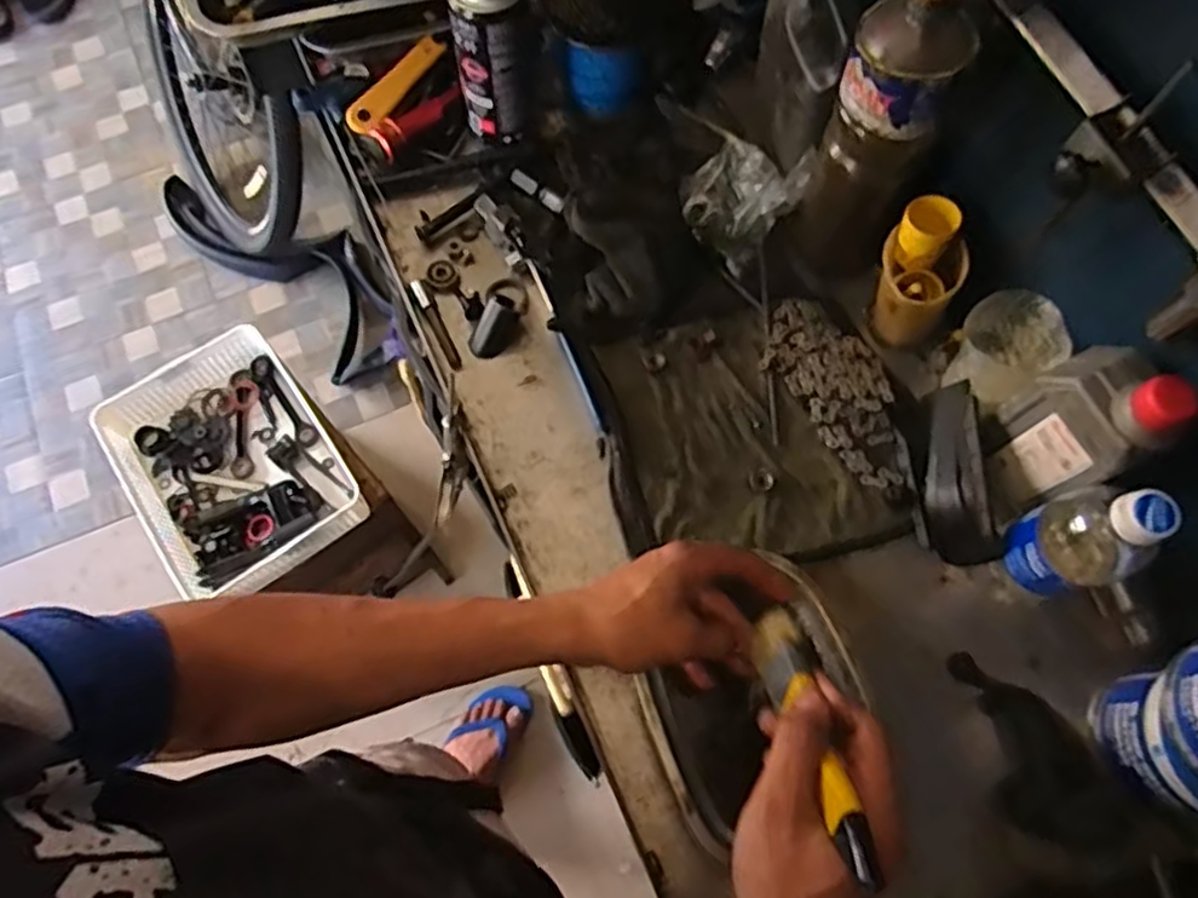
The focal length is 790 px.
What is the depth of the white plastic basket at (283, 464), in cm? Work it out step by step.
Opposite edges: (172, 361), (290, 573)
Physical size ≈ 32.8 cm
Size in pixels = √((290 − 172)² + (573 − 361)²) = 243 px
Depth = focal length × physical size ÷ size in pixels = 790 × 32.8 ÷ 243 = 106.6 cm
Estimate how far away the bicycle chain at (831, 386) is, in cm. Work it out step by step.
Opposite edges: (771, 315), (903, 479)
Physical size ≈ 17.5 cm
Size in pixels = √((903 − 771)² + (479 − 315)²) = 211 px
Depth = focal length × physical size ÷ size in pixels = 790 × 17.5 ÷ 211 = 65.5 cm
